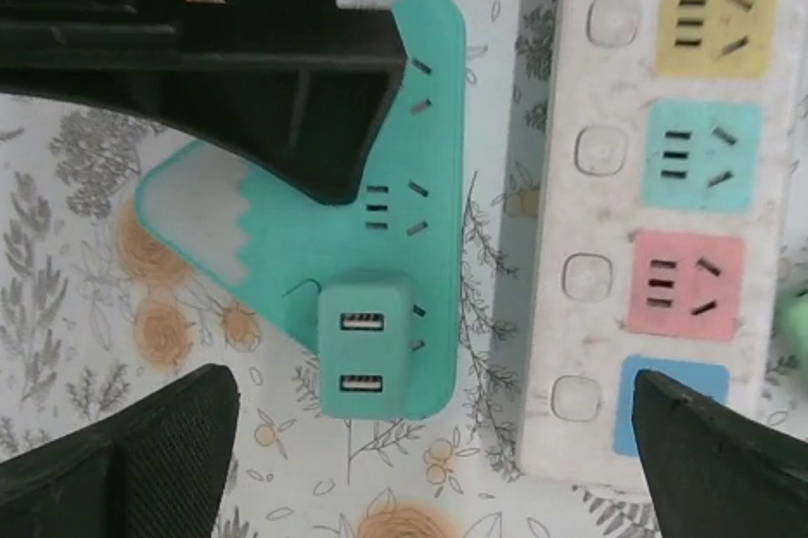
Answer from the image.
Question: From the camera's view, if the gripper moved a little rightward, would the space between it and the white socket strip get larger or smaller?
Answer: smaller

Question: A horizontal line sweeps down the photo from the top edge. Which of the teal socket block located at (703,144) or the white socket strip does it touch first?
Answer: the white socket strip

Question: Suppose the image is cut in two down the middle and only the left piece is saved. Is the teal socket block located at (703,144) in the saved piece?
Answer: no

